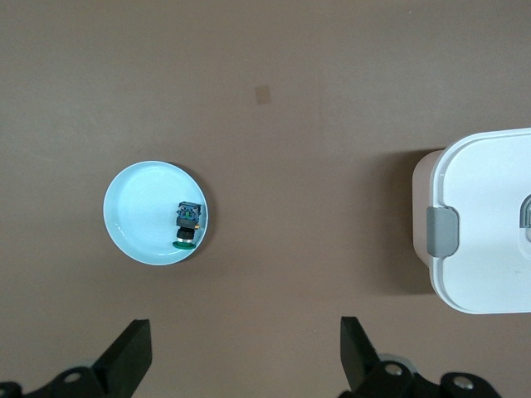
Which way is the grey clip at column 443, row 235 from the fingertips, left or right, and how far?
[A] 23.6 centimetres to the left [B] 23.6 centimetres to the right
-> B
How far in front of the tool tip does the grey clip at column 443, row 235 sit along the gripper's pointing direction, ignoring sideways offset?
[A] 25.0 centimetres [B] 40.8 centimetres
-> A
